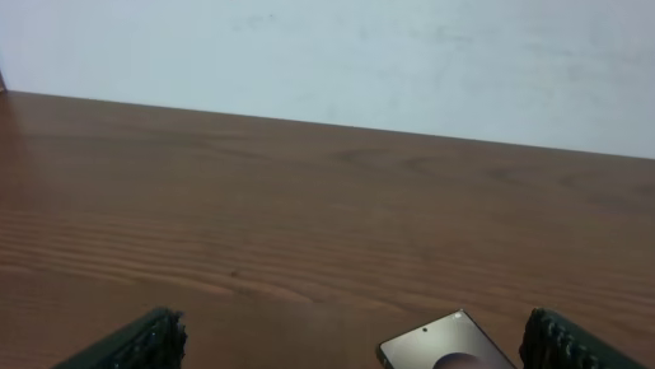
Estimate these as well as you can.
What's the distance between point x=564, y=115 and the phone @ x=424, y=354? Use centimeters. 47.7 centimeters
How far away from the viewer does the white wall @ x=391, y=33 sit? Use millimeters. 560 millimeters
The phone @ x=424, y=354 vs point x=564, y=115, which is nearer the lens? the phone @ x=424, y=354
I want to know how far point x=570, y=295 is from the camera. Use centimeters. 34.0 centimeters
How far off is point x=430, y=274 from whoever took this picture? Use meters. 0.356 meters
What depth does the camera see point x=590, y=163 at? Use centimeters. 56.5 centimeters
